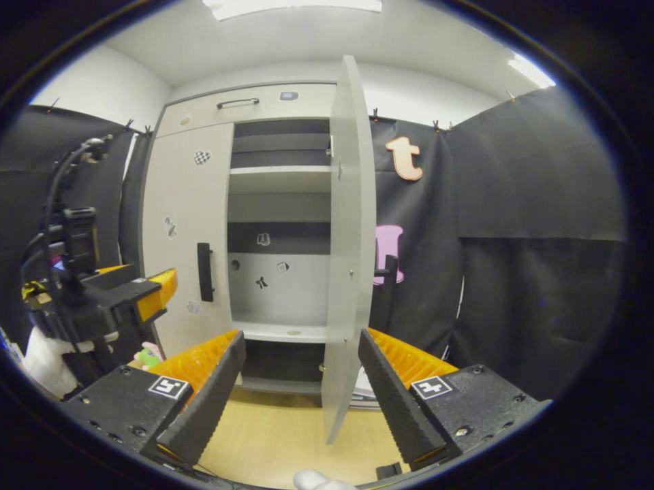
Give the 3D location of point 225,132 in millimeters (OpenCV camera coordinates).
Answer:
(-235, -316, 424)

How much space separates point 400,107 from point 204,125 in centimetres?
115.4

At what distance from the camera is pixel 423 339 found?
105.2 centimetres

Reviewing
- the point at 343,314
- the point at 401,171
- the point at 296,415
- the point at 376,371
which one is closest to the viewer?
the point at 376,371

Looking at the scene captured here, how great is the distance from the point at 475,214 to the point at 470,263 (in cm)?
28.3

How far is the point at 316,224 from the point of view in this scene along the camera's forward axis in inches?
30.24

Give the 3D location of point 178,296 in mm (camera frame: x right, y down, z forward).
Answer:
(-360, 144, 433)

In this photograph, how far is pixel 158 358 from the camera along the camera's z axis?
0.525 meters

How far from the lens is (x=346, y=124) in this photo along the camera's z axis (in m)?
0.258

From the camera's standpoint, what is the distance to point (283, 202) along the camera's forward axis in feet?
2.438

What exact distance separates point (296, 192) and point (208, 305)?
1.578 ft

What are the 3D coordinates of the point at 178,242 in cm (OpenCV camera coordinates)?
(-34.2, -0.8, 42.1)

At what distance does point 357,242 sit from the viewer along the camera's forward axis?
8.98 inches

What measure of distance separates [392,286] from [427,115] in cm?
137.0

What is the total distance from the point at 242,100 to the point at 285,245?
1.840 ft

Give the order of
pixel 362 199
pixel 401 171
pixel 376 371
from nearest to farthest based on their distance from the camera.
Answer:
pixel 376 371
pixel 362 199
pixel 401 171

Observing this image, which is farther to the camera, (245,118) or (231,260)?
(231,260)

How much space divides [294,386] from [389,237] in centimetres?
79.4

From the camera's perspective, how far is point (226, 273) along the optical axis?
0.448 metres

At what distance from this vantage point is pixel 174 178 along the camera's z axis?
0.413 meters

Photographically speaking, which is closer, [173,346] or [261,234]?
[173,346]

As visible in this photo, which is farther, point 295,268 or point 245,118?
point 295,268

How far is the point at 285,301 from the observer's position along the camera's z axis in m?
0.784
